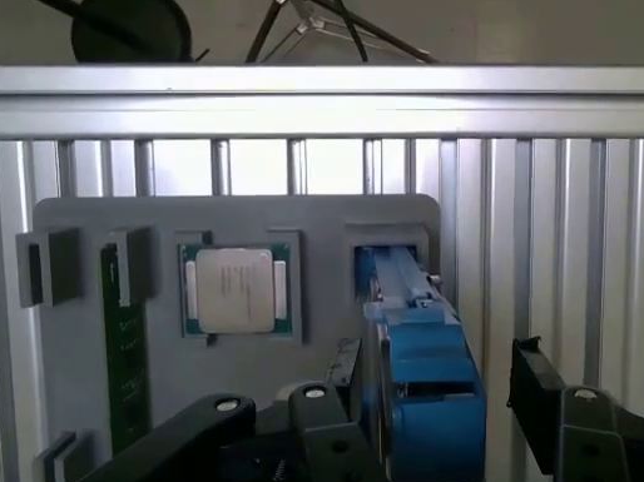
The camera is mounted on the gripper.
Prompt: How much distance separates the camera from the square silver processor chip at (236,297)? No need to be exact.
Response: 10 in.

